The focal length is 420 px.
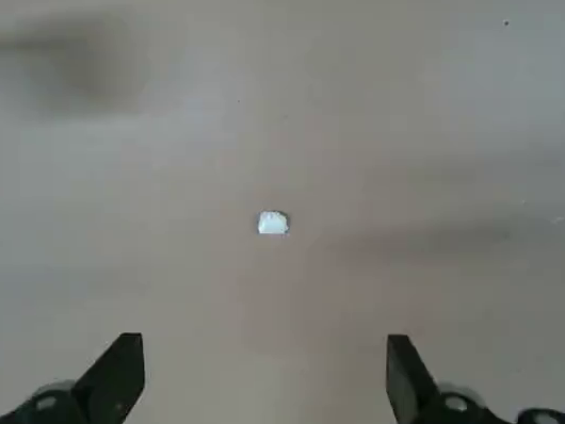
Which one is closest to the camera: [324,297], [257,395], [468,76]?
[468,76]

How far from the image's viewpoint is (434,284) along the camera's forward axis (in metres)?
0.496

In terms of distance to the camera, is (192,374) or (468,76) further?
(192,374)

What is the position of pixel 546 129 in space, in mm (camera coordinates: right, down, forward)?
(295, -93, 452)

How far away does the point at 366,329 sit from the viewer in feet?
1.686

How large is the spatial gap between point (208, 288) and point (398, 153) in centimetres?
28.2

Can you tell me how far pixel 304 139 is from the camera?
18.76 inches

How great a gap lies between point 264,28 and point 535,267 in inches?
16.54

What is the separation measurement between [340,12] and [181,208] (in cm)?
29.0

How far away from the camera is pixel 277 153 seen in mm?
482

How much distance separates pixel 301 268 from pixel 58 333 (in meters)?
0.336

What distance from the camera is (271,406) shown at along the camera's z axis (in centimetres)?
54.5

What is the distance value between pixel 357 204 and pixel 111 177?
0.299 m

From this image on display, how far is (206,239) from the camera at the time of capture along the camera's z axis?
50.9 centimetres

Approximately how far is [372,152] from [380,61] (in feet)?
0.333

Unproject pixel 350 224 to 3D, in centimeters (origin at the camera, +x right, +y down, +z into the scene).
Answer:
(8.0, 1.4, 49.1)

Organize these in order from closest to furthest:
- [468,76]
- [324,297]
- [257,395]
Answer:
[468,76] < [324,297] < [257,395]

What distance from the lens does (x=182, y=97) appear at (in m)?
0.479

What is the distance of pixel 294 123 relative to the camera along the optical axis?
47.4cm

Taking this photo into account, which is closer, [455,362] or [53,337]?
[455,362]

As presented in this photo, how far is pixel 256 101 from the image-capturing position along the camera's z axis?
0.473 m

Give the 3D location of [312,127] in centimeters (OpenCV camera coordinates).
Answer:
(3.5, -9.7, 47.3)

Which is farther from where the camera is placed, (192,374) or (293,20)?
(192,374)
